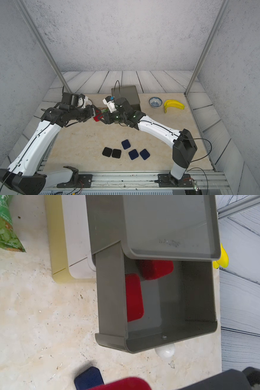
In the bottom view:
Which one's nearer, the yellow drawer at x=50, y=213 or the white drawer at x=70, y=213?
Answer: The white drawer
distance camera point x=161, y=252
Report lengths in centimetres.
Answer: 24.9 cm
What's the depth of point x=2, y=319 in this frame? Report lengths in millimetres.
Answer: 295 mm
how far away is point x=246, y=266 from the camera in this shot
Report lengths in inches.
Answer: 31.3 in
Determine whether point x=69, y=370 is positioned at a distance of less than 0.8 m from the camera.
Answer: Yes
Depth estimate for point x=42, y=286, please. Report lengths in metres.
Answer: 0.345 m
